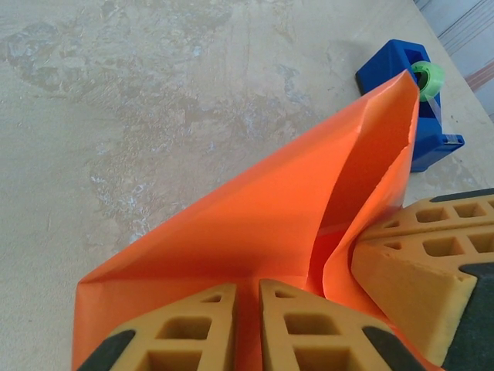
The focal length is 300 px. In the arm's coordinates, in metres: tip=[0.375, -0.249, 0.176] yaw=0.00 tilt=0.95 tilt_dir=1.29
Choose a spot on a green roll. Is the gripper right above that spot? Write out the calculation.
Green roll: pixel (431, 73)
Going straight down, the gripper lands at: (246, 293)
Offset right in the picture: about 0.255 m
Offset up in the picture: about 0.254 m
Picture right, in the arm's axes = (cos(yaw), sin(yaw)) = (cos(0.00), sin(0.00)) = (1.000, 0.000)
Picture up, in the arm's axes = (-sin(yaw), cos(yaw)) = (0.000, 1.000)
Move = offset right * picture right + offset up * picture up = 0.255 * (1.000, 0.000) + 0.254 * (0.000, 1.000) = (0.255, 0.254) m
Target = tip + move = (0.375, -0.249) + (0.255, 0.254) = (0.630, 0.005) m
Length of the move = sqrt(0.255^2 + 0.254^2) = 0.360 m
Lined up (within 0.02 m)? 0.360 >= 0.02, so no
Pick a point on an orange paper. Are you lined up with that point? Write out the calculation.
Orange paper: pixel (285, 222)
Going straight down, the gripper lands at: (246, 293)
Offset right in the picture: about 0.002 m
Offset up in the picture: about 0.017 m
Picture right, in the arm's axes = (cos(yaw), sin(yaw)) = (cos(0.00), sin(0.00)) = (1.000, 0.000)
Picture up, in the arm's axes = (-sin(yaw), cos(yaw)) = (0.000, 1.000)
Move = offset right * picture right + offset up * picture up = 0.002 * (1.000, 0.000) + 0.017 * (0.000, 1.000) = (0.002, 0.017) m
Target = tip + move = (0.375, -0.249) + (0.002, 0.017) = (0.377, -0.232) m
Length of the move = sqrt(0.002^2 + 0.017^2) = 0.017 m
Lined up (within 0.02 m)? 0.017 < 0.02, so yes
